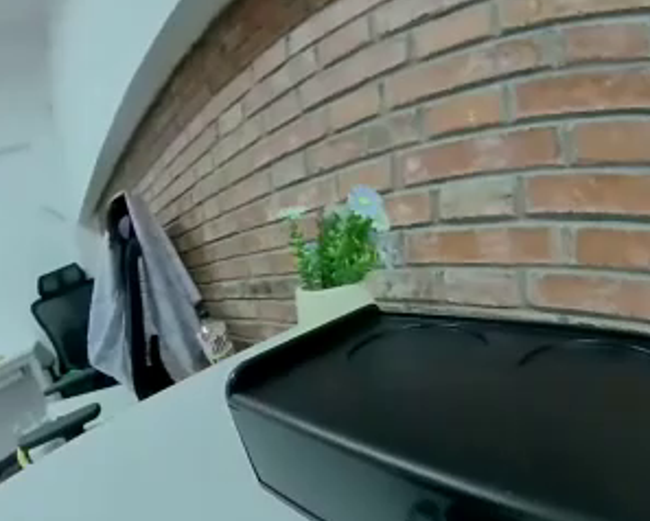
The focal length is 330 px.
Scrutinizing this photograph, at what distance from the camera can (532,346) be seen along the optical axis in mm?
148

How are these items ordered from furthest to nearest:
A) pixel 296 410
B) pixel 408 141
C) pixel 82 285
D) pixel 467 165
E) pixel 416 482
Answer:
pixel 82 285, pixel 408 141, pixel 467 165, pixel 296 410, pixel 416 482

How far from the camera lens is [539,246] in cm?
39.1

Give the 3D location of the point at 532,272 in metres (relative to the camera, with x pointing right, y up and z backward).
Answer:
(0.274, -0.001, -0.400)

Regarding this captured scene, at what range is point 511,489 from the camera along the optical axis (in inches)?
2.97

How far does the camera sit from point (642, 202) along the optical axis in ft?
0.969

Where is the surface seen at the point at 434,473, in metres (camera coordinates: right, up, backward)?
(0.036, -0.069, -0.089)

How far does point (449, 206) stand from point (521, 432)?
424 mm

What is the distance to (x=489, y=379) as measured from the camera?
4.96 inches

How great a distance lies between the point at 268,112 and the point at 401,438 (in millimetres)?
755

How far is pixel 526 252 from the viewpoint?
40.5 cm

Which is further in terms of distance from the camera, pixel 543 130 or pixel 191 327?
pixel 191 327

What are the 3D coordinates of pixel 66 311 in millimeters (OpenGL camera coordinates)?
(-1909, -241, -2176)

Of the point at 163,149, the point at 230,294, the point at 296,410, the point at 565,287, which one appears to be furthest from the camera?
the point at 163,149

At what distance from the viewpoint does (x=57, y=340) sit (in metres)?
2.084

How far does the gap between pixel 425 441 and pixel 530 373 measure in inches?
2.42

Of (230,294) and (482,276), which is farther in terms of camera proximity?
(230,294)

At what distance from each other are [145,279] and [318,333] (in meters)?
0.985

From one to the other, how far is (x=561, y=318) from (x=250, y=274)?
29.84 inches

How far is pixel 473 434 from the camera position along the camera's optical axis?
100mm

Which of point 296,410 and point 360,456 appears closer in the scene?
point 360,456

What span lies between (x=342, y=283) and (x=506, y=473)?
35.4cm

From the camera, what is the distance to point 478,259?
457 mm
